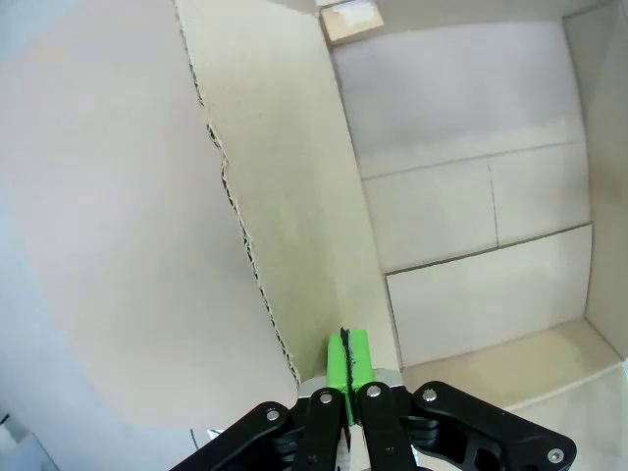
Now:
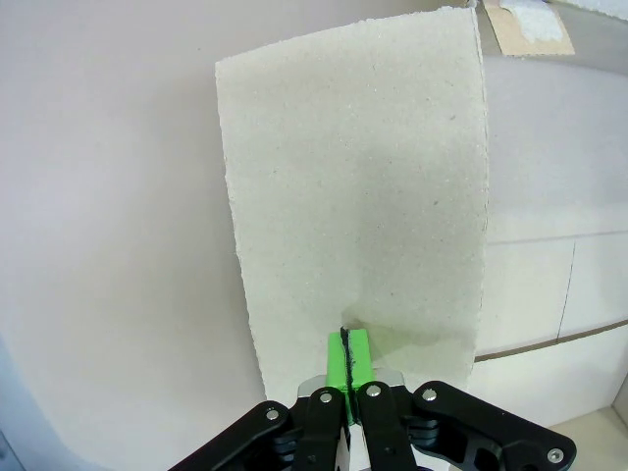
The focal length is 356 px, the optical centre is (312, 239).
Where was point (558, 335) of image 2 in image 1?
[498, 243]
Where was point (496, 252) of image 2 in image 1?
[415, 176]
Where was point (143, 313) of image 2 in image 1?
[169, 264]
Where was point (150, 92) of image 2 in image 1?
[158, 105]
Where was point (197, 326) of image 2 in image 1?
[209, 266]
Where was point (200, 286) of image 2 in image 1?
[208, 233]
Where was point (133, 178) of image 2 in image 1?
[153, 164]
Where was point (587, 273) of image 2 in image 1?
[507, 185]
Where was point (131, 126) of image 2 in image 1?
[148, 129]
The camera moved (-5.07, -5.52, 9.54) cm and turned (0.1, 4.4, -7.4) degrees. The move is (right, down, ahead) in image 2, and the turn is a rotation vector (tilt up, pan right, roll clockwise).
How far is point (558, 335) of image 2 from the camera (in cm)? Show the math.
In image 1: (498, 243)
Lens distortion: too large to triangulate
Depth ≈ 24.3 cm
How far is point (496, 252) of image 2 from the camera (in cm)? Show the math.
In image 1: (415, 176)
Lens distortion: too large to triangulate
Depth ≈ 22.6 cm
